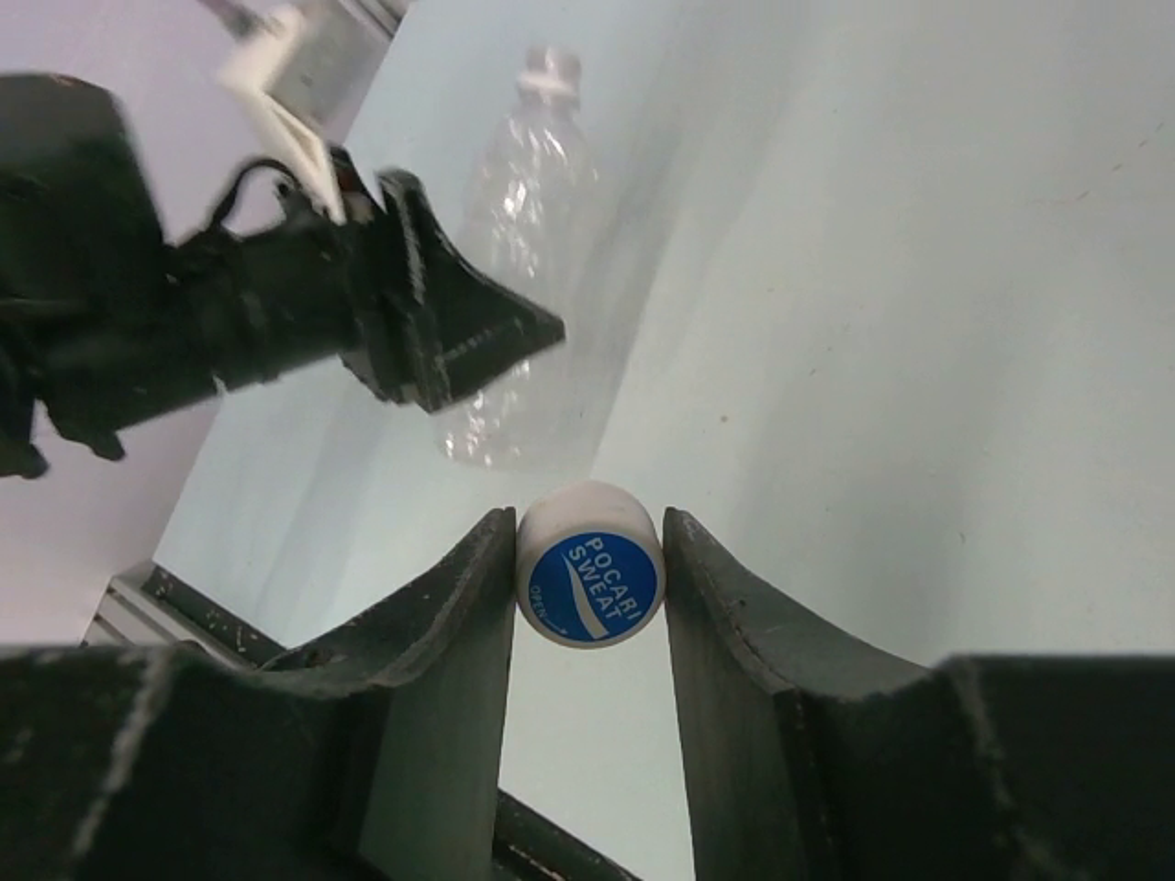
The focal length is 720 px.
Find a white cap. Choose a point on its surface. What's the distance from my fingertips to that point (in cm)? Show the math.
Where the fingertips would meet: pixel (589, 526), depth ≈ 14.9 cm
White cap: pixel (590, 549), depth ≈ 13.7 cm
Ahead = object depth - fingertip depth = 13.7 - 14.9 = -1.2 cm
Right of the fingertips ≈ 0.0 cm
Down from the fingertips ≈ 0.3 cm
Straight-line distance = √(ahead² + right² + down²) = √((-1.2)² + 0.0² + 0.3²) = 1.2 cm
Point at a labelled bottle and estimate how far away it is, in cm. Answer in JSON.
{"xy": [533, 191], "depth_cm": 34.1}
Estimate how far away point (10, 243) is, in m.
0.209
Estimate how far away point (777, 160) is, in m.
0.473
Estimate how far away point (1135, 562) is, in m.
0.296
